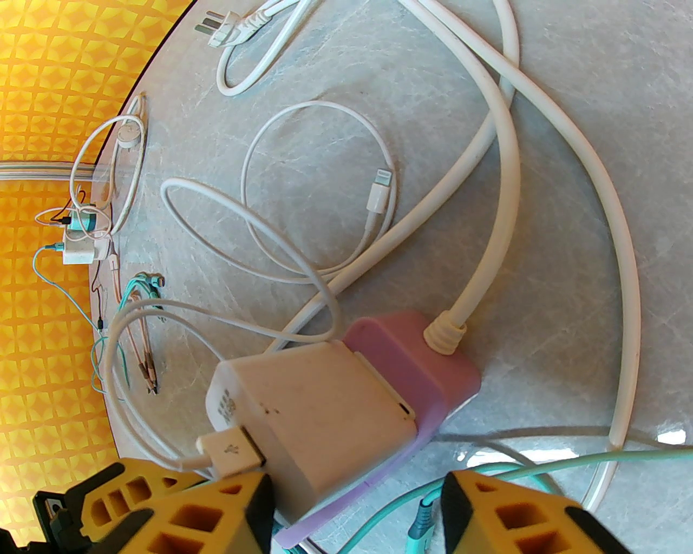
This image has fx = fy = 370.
> What distance separates the white plug at (x=315, y=395) from the camera?
Close to 10.5 cm.
> Does the spot at (x=326, y=135) lie farther from the camera than the spot at (x=339, y=461)? (Y/N)
Y
> Could you figure out which of the spot at (x=91, y=469) and the spot at (x=649, y=272) is farther away?
My answer is the spot at (x=91, y=469).
> What's the depth to the spot at (x=223, y=421)?
10.3 cm or so.
> Report the depth value at the spot at (x=479, y=443).
13.3 cm.
> Checking: how far is the spot at (x=372, y=542) from my camera right now?
17.2 cm or so.
> What's the length of the vector from the white plug at (x=315, y=395) to the spot at (x=372, y=542)?
Looks like 13.2 cm.
> How far from the spot at (x=479, y=443) is the spot at (x=339, y=461)?
7.3 cm or so.
